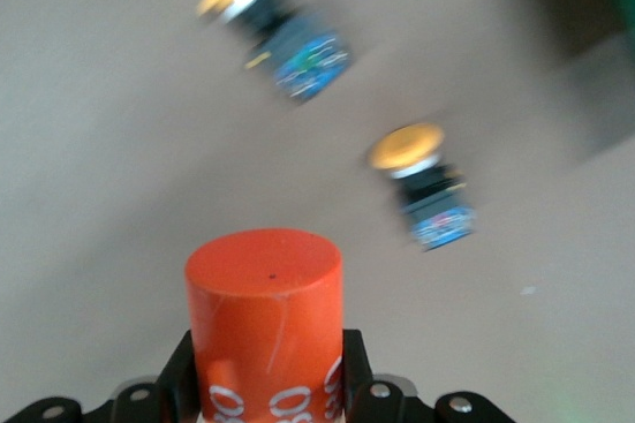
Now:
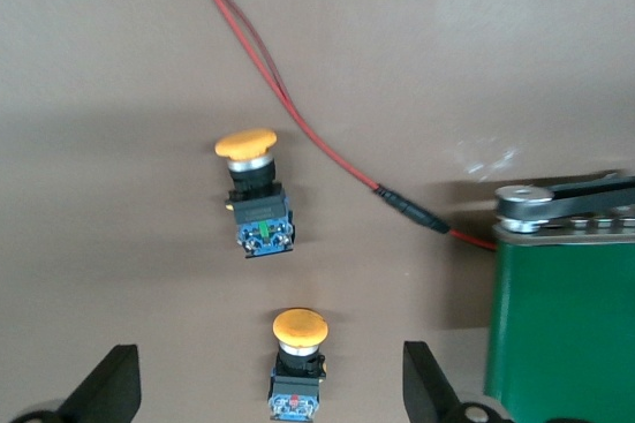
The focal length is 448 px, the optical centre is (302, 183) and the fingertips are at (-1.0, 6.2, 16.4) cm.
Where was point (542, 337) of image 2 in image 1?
out of view
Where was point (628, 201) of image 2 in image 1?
out of view
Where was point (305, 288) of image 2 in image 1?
[392, 103]
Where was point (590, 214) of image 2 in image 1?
out of view
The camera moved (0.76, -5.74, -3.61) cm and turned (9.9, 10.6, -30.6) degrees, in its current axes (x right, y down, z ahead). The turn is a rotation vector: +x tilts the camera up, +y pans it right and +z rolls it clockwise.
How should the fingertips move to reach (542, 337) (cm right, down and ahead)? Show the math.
Match in image 1: out of view, so can't triangulate
Depth by eye ~ 26.6 cm
Right of the camera ~ 14.4 cm
Down from the camera ~ 9.2 cm
From the fingertips = (right, down, depth) - fingertips = (14.4, 9.2, 26.6) - (-1.0, 6.2, 16.4) = (15.4, 3.0, 10.2) cm
Between the fingers? no
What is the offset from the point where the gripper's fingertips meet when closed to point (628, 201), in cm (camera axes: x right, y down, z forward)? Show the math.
Match in image 1: out of view, so can't triangulate
Depth by eye ~ 26.6 cm
Right of the camera ~ 19.6 cm
Down from the camera ~ 1.0 cm
From the fingertips = (right, down, depth) - fingertips = (19.6, 1.0, 26.6) - (-1.0, 6.2, 16.4) = (20.6, -5.2, 10.2) cm
Between the fingers? no
